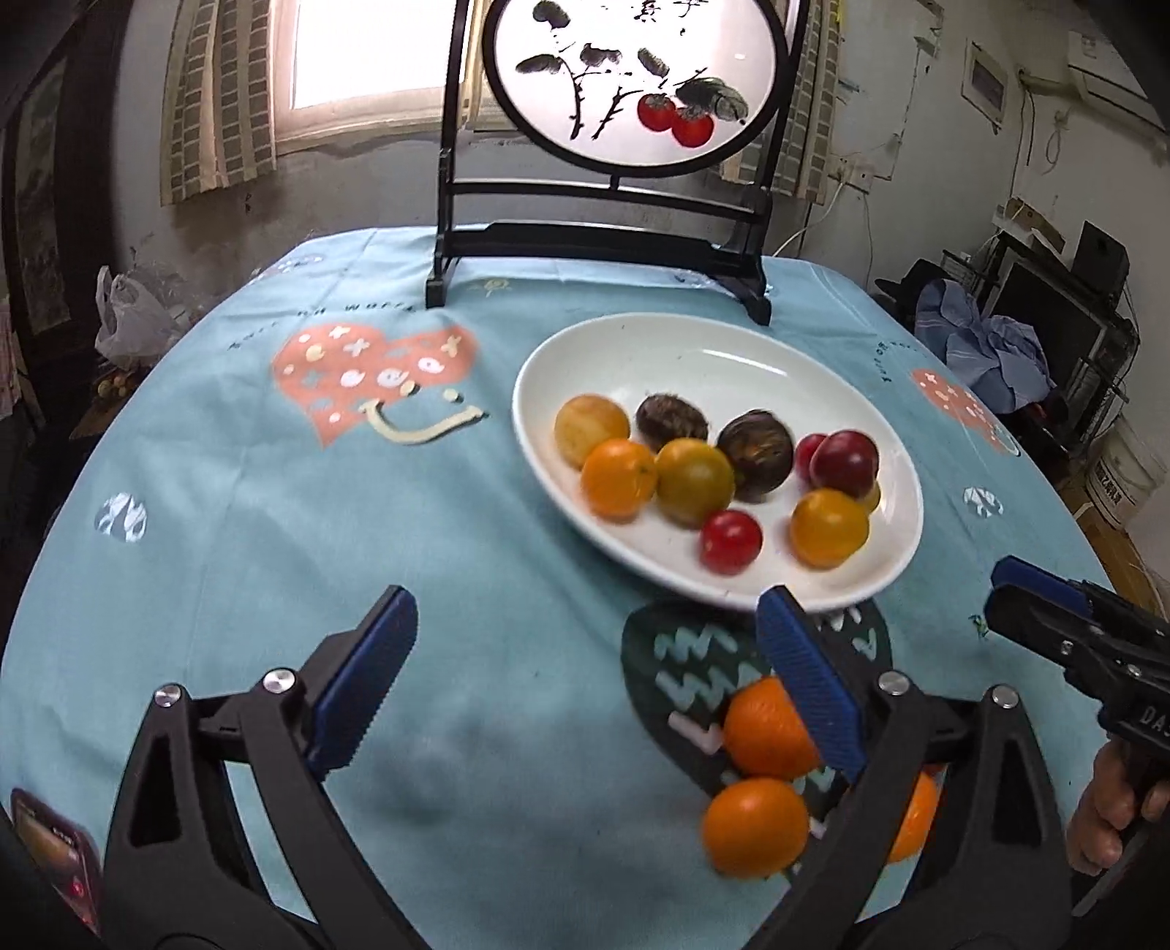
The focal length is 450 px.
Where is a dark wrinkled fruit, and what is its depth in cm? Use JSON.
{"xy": [757, 443], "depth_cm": 22.4}
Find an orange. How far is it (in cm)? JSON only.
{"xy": [765, 736], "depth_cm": 12.5}
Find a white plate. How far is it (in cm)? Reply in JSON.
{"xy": [729, 370], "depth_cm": 33.3}
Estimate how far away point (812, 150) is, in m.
0.74
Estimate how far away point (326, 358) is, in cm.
28.1
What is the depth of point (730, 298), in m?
0.48
